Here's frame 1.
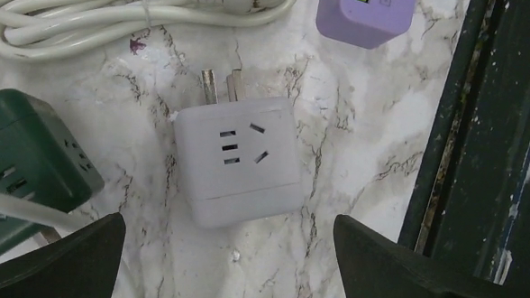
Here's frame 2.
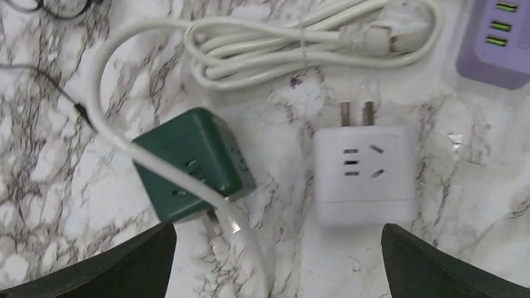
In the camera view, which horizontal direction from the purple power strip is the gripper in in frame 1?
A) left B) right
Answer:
A
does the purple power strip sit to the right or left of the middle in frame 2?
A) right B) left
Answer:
A
